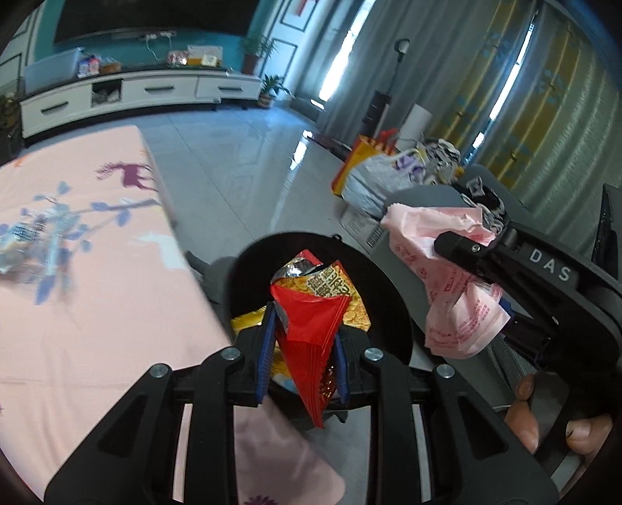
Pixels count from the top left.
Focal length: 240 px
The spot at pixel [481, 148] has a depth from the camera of 1152 mm.
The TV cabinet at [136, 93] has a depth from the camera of 1083 mm.
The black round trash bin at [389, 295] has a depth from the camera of 298 mm.
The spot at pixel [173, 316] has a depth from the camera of 180 mm.
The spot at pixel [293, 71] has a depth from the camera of 2053 mm.
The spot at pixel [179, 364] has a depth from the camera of 155 mm.
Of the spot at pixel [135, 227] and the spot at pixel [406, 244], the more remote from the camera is the spot at pixel [135, 227].
